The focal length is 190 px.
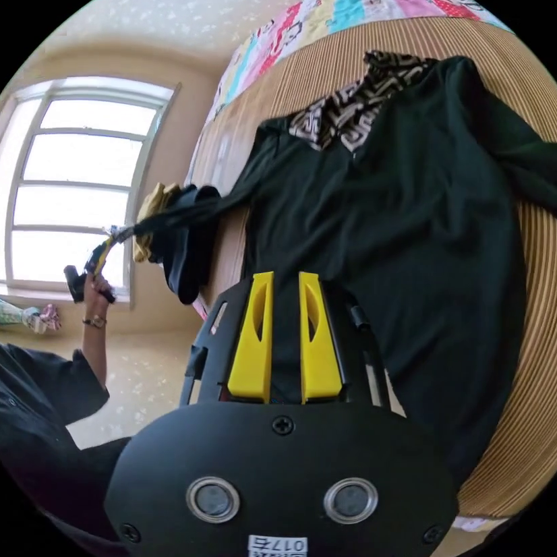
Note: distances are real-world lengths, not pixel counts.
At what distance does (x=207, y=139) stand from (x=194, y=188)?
1.135ft

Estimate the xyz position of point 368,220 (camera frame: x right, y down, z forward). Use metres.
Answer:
(0.110, -0.072, 0.211)

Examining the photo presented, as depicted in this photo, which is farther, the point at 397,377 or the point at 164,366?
the point at 164,366

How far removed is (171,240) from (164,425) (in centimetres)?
68.8

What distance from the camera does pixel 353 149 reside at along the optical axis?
21.9 centimetres

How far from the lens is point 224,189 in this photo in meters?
0.535

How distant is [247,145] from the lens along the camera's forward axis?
1.481 feet

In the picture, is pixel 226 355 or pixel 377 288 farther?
pixel 377 288

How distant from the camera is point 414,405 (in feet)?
0.471

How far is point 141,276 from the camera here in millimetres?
1364

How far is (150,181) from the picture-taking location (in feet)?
3.783

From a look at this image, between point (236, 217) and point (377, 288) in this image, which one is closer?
point (377, 288)

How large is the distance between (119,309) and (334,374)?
6.119 ft

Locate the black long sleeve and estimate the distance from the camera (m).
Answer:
(398,239), 0.182 m

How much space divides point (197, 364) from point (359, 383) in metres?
0.062

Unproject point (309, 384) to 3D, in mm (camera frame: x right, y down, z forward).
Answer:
(11, 37, 60)

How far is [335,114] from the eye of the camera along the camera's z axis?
223mm

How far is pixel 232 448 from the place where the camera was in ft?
0.124
